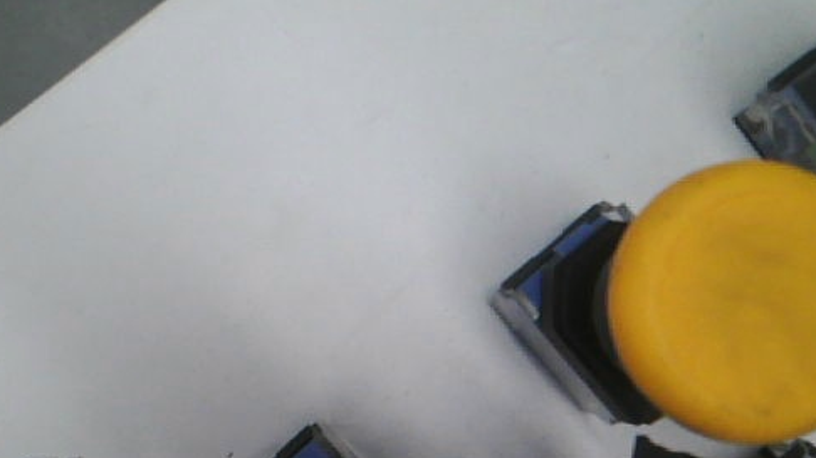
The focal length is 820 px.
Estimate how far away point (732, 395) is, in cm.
10.9
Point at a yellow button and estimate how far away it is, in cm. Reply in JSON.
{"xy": [751, 284], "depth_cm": 10.9}
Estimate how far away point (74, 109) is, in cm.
18.2
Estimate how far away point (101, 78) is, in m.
0.182
